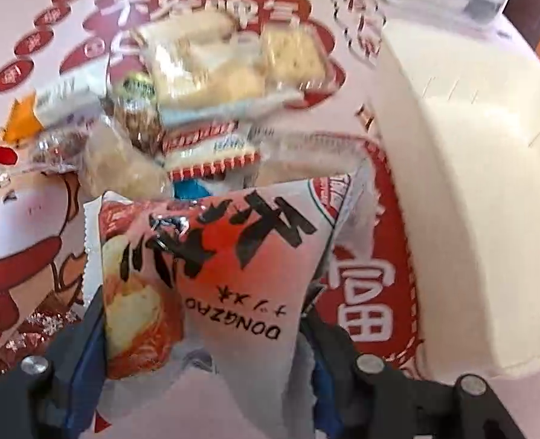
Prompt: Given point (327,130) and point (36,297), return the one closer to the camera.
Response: point (36,297)

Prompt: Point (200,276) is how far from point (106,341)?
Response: 0.035 m

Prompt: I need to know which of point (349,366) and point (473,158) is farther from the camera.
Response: point (473,158)

